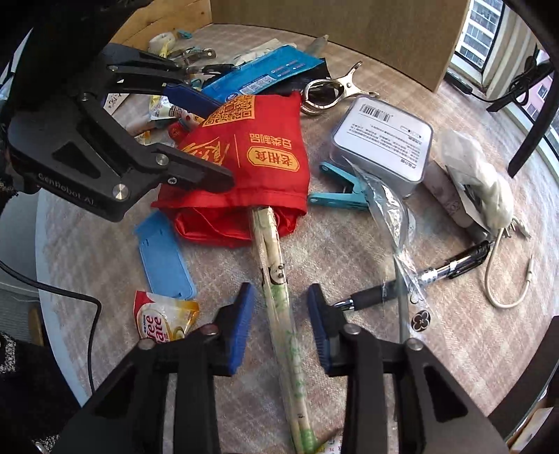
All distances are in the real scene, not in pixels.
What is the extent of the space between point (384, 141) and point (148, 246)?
192 mm

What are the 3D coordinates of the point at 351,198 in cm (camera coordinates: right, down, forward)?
(4.5, -2.2, 12.9)

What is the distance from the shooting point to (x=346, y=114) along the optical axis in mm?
138

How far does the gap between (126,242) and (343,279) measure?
0.184 metres

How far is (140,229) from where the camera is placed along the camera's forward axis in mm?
155

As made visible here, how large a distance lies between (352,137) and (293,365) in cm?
14.7

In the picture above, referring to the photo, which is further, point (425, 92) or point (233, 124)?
point (425, 92)

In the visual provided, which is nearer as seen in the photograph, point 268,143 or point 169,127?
point 268,143

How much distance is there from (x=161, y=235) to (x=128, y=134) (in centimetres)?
9.4

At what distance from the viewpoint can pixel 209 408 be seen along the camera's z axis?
0.043 meters

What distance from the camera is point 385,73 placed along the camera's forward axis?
7.14 inches

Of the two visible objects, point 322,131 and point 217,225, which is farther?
point 322,131

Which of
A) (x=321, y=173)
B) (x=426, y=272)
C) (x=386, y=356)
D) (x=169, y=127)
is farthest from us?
(x=169, y=127)

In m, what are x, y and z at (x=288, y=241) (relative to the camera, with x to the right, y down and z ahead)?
(0.006, 0.005, 0.140)

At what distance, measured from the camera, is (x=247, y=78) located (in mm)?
176

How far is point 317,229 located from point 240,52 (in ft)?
0.969

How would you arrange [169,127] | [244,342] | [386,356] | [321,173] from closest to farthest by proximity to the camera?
[386,356] → [244,342] → [321,173] → [169,127]

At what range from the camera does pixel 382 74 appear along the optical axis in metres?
0.182

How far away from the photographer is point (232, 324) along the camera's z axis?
0.274 ft

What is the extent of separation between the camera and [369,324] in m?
0.117

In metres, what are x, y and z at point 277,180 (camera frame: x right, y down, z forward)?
(-0.001, -0.031, 0.122)

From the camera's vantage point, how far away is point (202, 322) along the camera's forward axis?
131 mm

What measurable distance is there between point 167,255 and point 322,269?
11.2 centimetres
